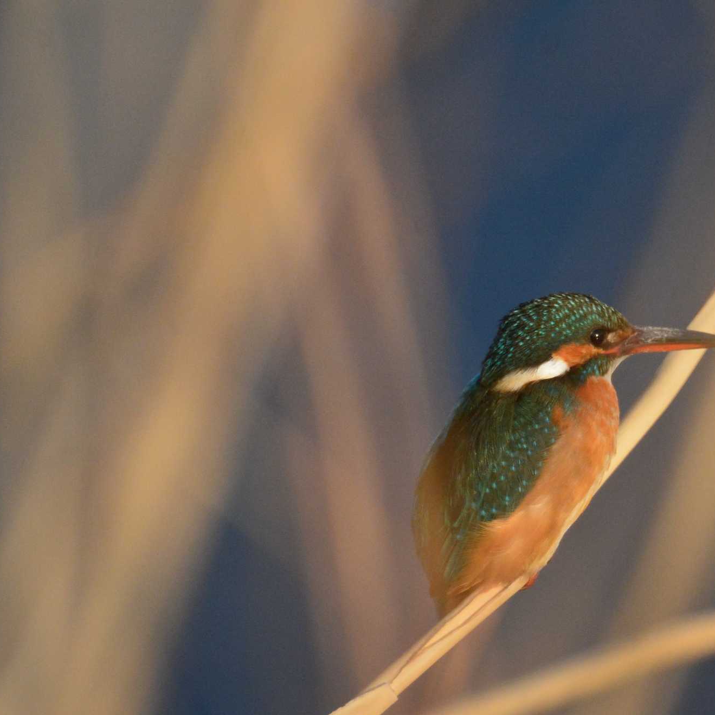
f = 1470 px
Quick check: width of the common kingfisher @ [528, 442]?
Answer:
0.054m
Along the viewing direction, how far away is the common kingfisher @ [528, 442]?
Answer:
0.491m
